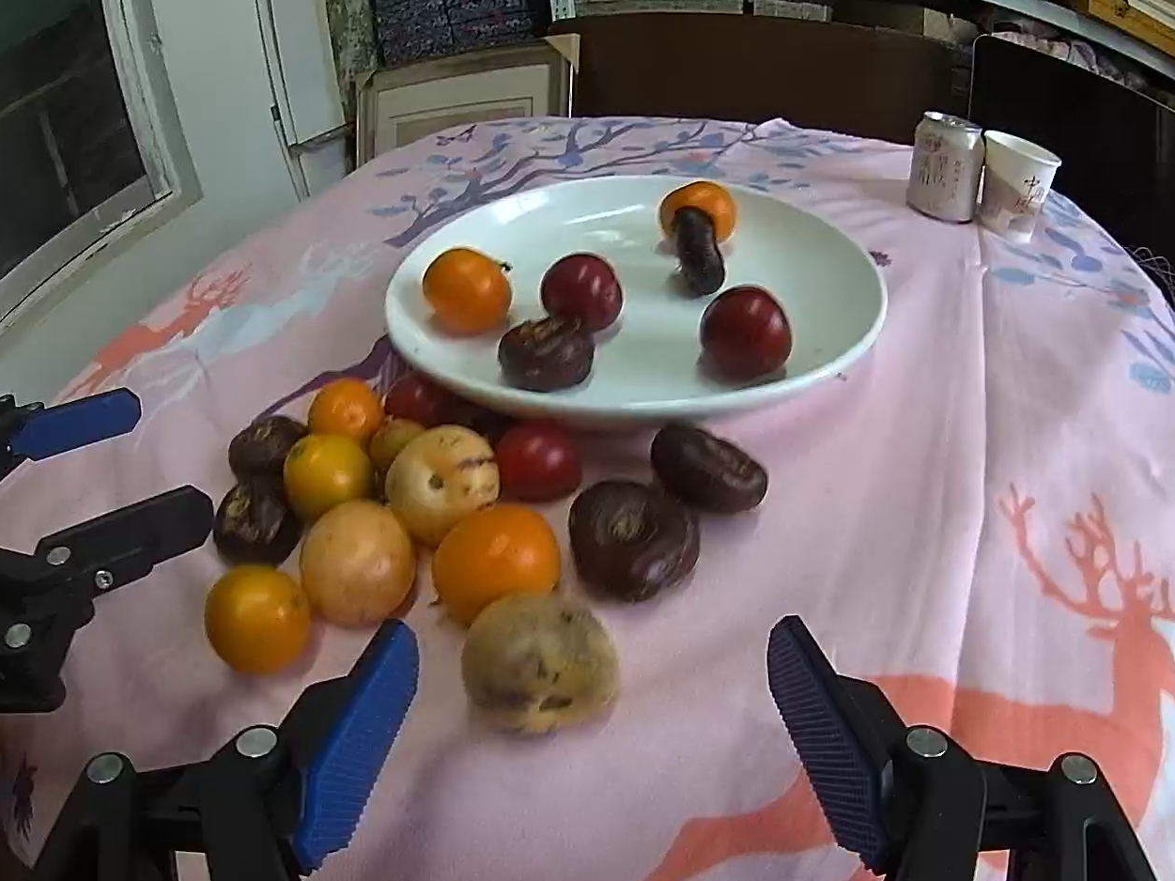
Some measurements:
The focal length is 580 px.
Input: Say the paper cup seen at column 1017, row 185 is blown leftward. Does it drift toward the middle or the edge of the image?
Output: the middle
Input: Does dragging the white plate seen at column 856, row 285 rightward take it away from the middle of the image?
Output: yes
Input: When the speckled tan pear seen at column 541, row 663 and the paper cup seen at column 1017, row 185 are slid together sideways, which edge of the paper cup seen at column 1017, row 185 makes contact, right or left?
Output: left
Input: Which side edge of the image, left or right, would the white plate seen at column 856, row 285 reach if pushed sideways along the longest route out?
Output: left
Input: If this scene were split into depth-ordered layers for compositing, would the layer for the speckled tan pear seen at column 541, row 663 sit below the layer for the can seen at column 947, row 163?
Output: no
Input: Suppose a toss meant for the speckled tan pear seen at column 541, row 663 hit the can seen at column 947, row 163 instead. Did it go wide to the right or left of the target, as seen by the camera?
Output: right
